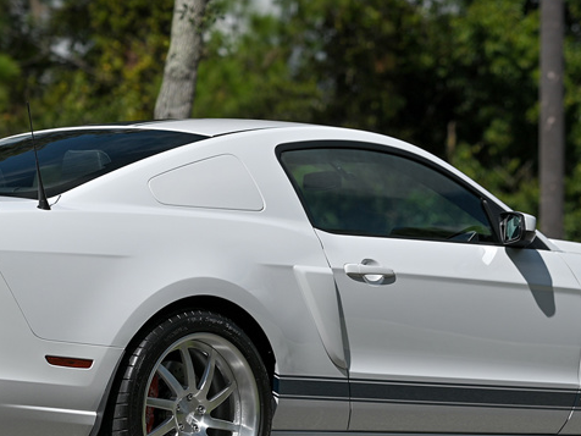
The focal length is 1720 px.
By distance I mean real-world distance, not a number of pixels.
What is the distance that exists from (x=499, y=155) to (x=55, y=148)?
2519 centimetres

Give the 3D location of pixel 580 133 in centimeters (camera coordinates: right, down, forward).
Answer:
(492, -143, 2934)

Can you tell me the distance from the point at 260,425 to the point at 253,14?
1002 inches

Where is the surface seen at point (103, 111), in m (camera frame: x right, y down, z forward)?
(-3.18, -1.80, 29.11)

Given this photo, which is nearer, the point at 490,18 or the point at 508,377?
the point at 508,377

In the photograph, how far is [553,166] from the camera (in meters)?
18.0

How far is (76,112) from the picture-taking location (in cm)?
2864

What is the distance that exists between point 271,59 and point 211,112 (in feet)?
5.37

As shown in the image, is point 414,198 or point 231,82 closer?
point 414,198

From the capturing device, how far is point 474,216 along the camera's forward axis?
7.76 metres

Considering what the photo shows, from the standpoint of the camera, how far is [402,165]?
7.69 metres

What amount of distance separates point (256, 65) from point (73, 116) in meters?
4.66

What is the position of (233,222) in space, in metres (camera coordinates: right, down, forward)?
(-0.22, 0.02, 6.73)

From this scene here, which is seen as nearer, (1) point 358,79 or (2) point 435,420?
(2) point 435,420

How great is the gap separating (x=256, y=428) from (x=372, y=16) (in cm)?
2487

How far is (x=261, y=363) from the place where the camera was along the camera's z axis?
6.68 m

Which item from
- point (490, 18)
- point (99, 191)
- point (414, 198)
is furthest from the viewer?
point (490, 18)

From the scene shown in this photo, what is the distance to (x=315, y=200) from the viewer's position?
719 centimetres

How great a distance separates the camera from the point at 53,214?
242 inches

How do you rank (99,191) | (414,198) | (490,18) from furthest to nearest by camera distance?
(490,18) > (414,198) > (99,191)

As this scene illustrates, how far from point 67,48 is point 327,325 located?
28.3 m

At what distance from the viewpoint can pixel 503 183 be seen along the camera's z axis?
30.0 m

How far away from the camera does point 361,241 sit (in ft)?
23.5
